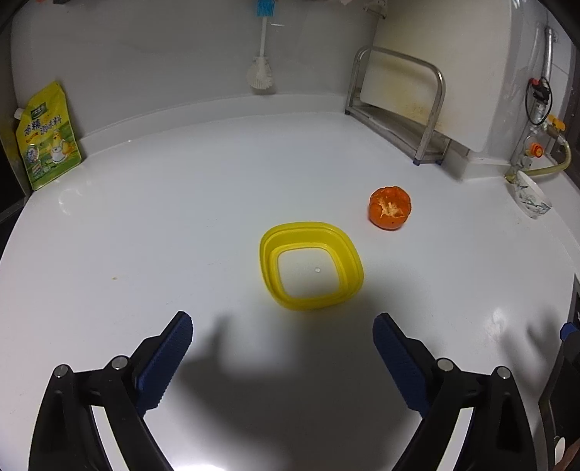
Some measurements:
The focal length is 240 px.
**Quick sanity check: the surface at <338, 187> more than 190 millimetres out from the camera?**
yep

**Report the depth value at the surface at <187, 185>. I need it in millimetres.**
243 millimetres

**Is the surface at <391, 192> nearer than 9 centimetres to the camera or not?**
nope

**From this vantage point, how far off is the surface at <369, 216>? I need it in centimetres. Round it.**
22 centimetres

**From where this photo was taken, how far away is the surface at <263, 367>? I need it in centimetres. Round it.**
13 centimetres

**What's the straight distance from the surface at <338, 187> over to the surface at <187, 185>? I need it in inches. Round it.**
7 inches

